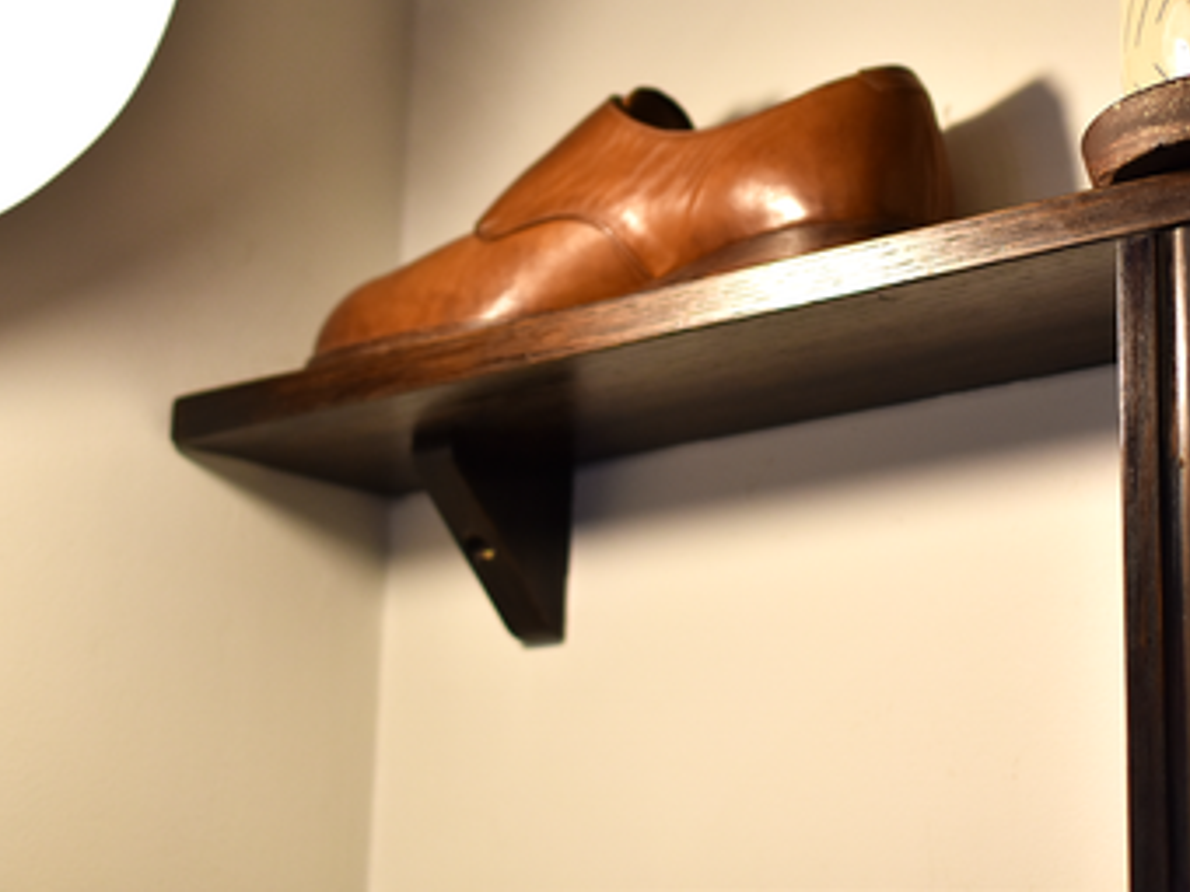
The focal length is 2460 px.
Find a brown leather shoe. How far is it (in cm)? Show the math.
Position in the image: (670, 208)
Edges: (327, 320), (936, 124)
Size in pixels = sqrt((936 - 327)^2 + (320 - 124)^2) = 640 px
Actual size ≈ 26.9 cm
Distance = focal length * actual size / size in pixels = 2460 * 26.9 / 640 = 103.4 cm
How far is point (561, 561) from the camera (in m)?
1.181
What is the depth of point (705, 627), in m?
1.123
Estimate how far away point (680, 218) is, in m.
1.027
